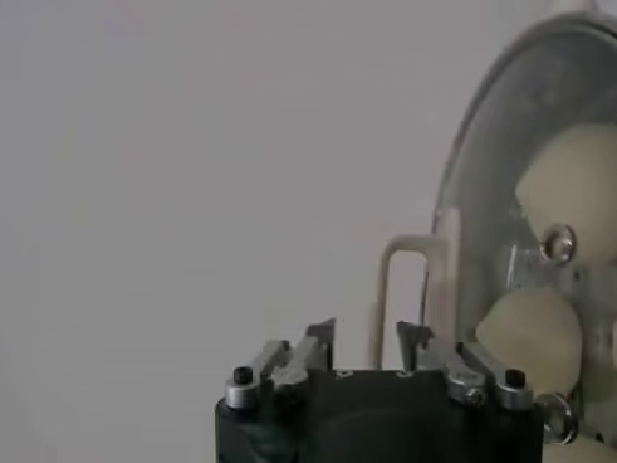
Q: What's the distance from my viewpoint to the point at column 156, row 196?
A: 56.2 cm
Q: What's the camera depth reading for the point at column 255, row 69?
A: 59.6 cm
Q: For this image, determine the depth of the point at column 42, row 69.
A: 58.1 cm
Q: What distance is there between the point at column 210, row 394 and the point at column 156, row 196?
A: 26.2 cm
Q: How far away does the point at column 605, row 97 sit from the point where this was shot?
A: 23.3 cm
